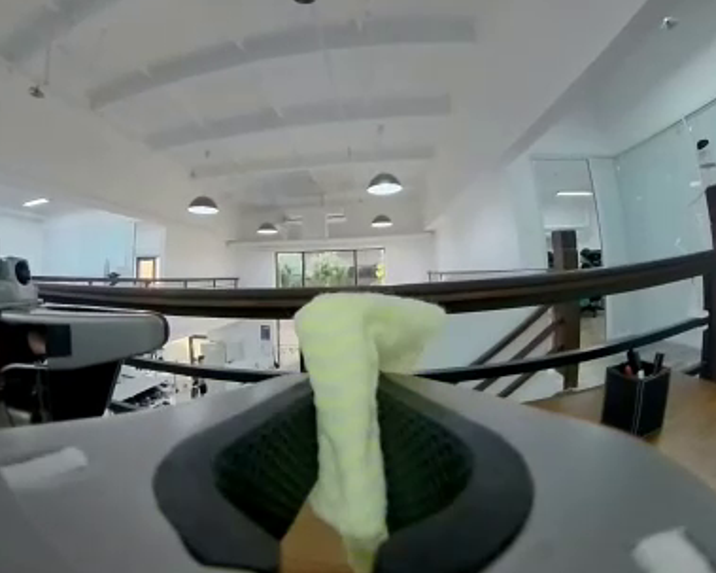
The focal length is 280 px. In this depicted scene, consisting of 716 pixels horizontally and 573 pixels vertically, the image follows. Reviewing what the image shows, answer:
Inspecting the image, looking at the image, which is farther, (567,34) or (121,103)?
(121,103)

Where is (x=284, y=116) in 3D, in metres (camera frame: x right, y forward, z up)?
(-1.297, 4.340, 2.947)

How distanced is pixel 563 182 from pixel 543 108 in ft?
7.044

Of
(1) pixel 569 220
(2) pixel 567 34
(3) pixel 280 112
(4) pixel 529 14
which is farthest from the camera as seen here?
(3) pixel 280 112

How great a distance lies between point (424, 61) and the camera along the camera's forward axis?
10.299 ft

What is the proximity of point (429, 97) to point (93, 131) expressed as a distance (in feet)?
20.382

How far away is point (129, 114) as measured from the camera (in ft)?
11.582

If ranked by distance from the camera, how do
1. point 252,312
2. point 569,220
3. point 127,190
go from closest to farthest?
point 252,312 → point 569,220 → point 127,190

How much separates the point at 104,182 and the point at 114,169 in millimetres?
341

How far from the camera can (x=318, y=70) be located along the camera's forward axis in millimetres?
3263

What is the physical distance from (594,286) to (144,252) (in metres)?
8.095

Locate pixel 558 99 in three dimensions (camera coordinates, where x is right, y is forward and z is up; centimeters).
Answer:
(155.5, 163.0, 134.8)

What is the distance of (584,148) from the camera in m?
3.151

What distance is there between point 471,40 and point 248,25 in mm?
2742

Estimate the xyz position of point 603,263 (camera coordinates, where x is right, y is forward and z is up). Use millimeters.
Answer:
(3514, 3413, 189)

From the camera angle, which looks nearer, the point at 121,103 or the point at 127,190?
the point at 121,103

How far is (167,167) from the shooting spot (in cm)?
535.4

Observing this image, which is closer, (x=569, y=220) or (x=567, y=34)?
(x=567, y=34)

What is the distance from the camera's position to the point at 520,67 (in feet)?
6.383

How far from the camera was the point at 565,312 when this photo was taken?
86.97 inches

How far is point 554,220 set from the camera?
3.589 m

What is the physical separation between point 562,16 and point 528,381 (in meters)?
2.995

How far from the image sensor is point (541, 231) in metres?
3.307
